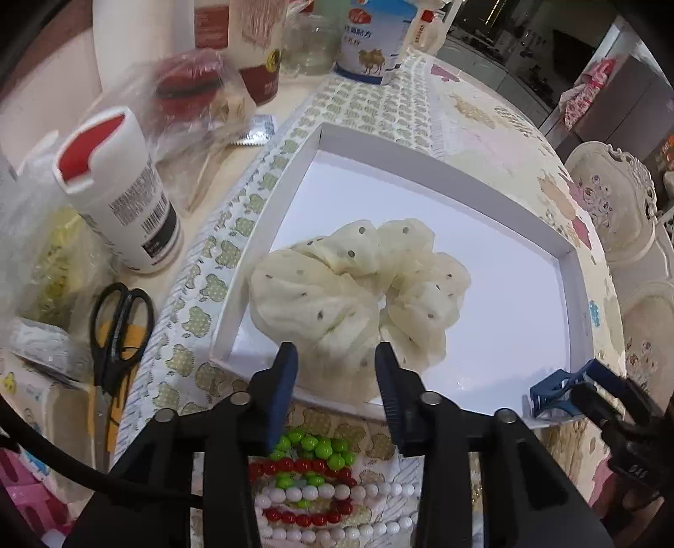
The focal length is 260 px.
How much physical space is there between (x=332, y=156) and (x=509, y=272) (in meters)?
0.203

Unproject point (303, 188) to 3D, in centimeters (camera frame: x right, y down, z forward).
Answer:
(-2.8, -7.7, 20.0)

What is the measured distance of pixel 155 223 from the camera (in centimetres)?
12.4

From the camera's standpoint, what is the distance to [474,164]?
281 millimetres

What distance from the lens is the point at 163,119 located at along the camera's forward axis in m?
0.147

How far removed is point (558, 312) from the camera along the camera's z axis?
0.699 feet

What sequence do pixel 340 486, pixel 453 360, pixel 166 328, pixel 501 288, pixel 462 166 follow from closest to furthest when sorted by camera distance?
pixel 340 486 → pixel 166 328 → pixel 453 360 → pixel 501 288 → pixel 462 166

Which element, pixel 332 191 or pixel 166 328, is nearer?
pixel 166 328

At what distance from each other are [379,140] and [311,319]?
0.569 feet

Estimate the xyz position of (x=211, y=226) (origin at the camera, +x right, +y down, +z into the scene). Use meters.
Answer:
(-0.093, -0.042, 0.172)

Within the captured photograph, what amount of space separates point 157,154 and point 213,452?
21.1cm

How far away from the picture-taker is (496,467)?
0.163 ft

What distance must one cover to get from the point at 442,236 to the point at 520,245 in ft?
0.382

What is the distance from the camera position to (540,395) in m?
0.156

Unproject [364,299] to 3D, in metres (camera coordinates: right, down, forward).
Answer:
(0.015, 0.009, 0.138)

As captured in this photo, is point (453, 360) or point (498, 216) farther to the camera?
point (498, 216)

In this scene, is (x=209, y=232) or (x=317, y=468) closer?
(x=317, y=468)

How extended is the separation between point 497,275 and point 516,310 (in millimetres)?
38

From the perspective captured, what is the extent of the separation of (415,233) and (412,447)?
0.134 metres

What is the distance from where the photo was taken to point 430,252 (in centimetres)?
16.4

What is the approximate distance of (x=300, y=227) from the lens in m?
0.185

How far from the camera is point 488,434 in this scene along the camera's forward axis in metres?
0.062

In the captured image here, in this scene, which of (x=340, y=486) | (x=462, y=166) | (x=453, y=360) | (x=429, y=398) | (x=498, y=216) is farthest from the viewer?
(x=462, y=166)
